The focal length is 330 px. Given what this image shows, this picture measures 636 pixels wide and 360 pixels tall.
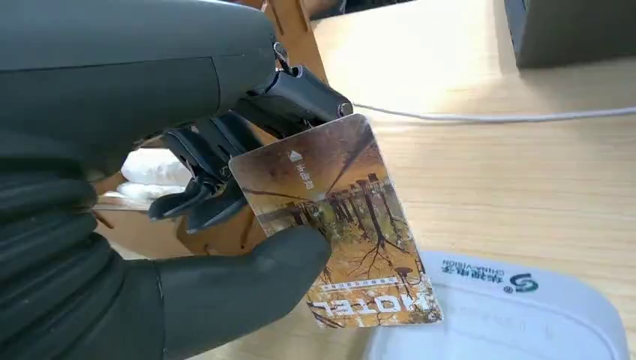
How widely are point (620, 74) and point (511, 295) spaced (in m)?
0.204

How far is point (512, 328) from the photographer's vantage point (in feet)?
0.432

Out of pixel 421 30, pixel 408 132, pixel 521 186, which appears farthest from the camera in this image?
pixel 421 30

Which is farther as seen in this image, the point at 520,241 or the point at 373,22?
the point at 373,22

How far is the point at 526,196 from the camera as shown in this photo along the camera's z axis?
184 millimetres

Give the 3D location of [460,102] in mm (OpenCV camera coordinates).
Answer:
(116, -65, 264)

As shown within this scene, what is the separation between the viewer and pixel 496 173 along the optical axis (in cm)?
20.2

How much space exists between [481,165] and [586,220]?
0.063 m

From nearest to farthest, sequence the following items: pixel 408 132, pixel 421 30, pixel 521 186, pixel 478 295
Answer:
pixel 478 295
pixel 521 186
pixel 408 132
pixel 421 30

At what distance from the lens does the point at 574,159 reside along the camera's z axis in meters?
0.194

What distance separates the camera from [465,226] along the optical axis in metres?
0.180

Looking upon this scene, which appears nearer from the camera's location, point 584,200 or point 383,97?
point 584,200

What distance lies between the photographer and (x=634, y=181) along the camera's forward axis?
0.567 feet

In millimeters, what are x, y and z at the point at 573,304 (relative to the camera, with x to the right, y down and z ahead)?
(105, 50, 132)

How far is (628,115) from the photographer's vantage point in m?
0.207

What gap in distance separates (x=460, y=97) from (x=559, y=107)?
0.068m

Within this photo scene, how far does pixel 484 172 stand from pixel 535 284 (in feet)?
0.270

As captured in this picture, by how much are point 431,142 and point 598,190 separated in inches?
3.96

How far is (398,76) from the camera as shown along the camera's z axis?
12.44 inches

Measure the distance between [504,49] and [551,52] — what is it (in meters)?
0.060

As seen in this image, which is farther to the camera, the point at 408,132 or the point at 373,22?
the point at 373,22

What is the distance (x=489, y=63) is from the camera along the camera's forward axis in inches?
11.38

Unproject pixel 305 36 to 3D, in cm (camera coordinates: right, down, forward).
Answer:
(-0.8, -10.4, 23.1)
